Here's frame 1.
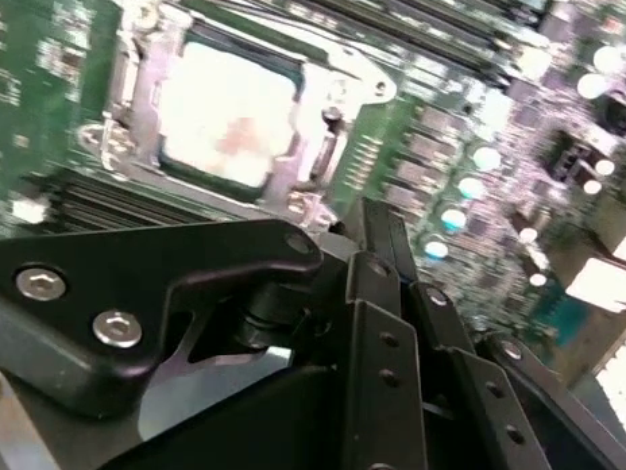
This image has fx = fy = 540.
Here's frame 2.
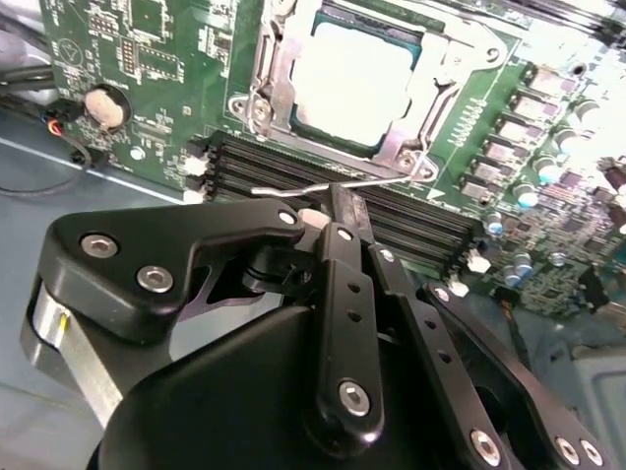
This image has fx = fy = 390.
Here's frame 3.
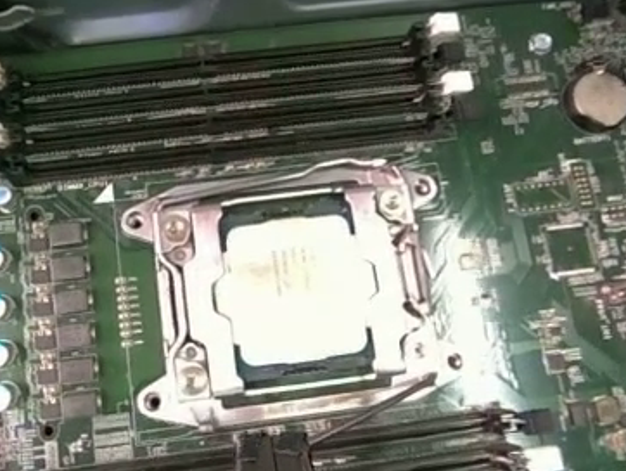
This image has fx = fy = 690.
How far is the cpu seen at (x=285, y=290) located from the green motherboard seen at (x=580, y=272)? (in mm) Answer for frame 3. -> roughly 99 mm
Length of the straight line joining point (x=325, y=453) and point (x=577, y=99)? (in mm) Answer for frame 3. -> roughly 144 mm
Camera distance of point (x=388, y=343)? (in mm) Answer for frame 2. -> roughly 95 mm
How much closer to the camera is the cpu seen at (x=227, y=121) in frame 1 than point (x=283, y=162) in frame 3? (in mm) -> 33 mm
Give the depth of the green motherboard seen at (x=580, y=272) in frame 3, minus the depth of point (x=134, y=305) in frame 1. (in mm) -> 159 mm
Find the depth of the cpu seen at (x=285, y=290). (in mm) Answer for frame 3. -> roughly 213 mm
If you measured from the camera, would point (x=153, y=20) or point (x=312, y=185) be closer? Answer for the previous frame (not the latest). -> point (x=153, y=20)
